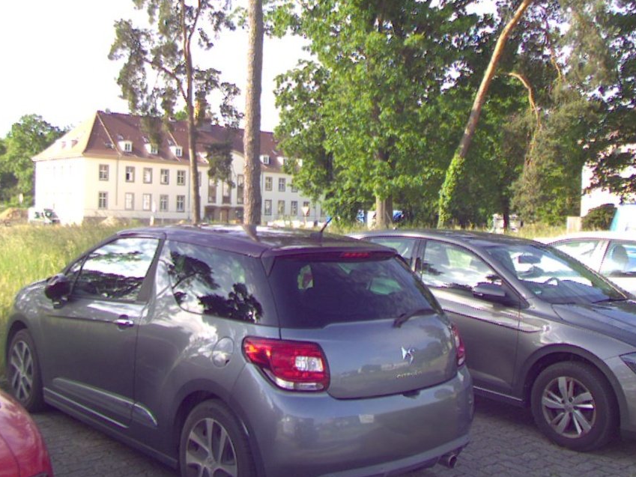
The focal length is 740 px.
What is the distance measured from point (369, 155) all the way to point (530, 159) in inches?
352

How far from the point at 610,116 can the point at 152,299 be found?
4849 centimetres

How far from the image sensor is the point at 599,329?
5.33 metres

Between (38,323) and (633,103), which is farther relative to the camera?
(633,103)

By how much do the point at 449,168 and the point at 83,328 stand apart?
1521 inches

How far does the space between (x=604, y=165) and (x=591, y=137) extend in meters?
8.08

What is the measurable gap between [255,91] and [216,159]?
3392cm

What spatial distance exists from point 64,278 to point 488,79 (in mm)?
38493

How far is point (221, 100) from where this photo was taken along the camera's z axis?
5422cm

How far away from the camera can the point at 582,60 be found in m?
38.6

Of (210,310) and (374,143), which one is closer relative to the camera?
(210,310)

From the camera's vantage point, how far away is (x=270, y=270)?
3802 millimetres

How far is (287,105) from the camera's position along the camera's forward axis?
7484 centimetres

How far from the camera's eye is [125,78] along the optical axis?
5095cm

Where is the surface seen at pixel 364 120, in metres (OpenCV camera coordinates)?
(2.70, -6.77, 44.41)

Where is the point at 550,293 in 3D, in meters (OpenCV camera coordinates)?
(1.76, 0.40, 5.81)

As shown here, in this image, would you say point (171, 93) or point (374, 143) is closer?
point (374, 143)

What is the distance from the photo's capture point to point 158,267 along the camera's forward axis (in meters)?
4.33

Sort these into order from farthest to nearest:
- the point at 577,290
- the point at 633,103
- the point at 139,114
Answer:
1. the point at 139,114
2. the point at 633,103
3. the point at 577,290

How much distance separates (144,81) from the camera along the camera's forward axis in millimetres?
53554

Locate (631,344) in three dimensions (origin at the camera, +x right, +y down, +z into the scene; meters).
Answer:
(2.10, 0.68, 5.18)

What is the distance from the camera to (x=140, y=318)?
431cm

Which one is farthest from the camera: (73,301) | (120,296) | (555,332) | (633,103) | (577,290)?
(633,103)
